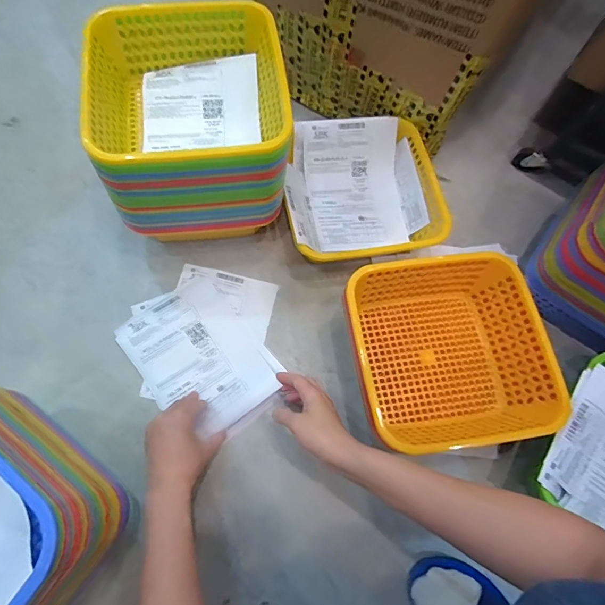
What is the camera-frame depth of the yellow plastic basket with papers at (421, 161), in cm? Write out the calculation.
Edge pixels: (289, 229), (436, 174)
True size parallel to the image plane ≈ 24.4 cm
Apparent size = √((436 - 289)² + (229 - 174)²) = 157 px
Focal length ≈ 400 px
Distance = focal length · true size / apparent size = 400 · 24.4 / 157 = 62.2 cm
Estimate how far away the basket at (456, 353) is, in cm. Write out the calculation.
Edge pixels: (358, 377), (551, 341)
True size parallel to the image plane ≈ 24.8 cm
Apparent size = √((551 - 358)² + (377 - 341)²) = 196 px
Distance = focal length · true size / apparent size = 400 · 24.8 / 196 = 50.6 cm
